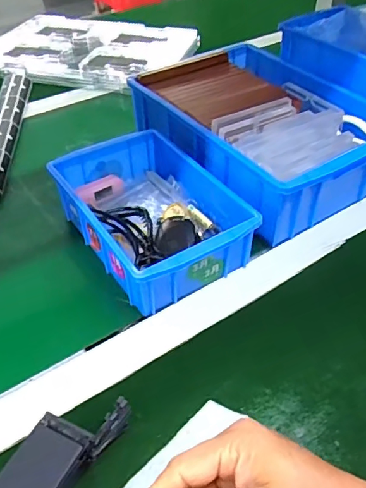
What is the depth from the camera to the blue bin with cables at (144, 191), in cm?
48.4
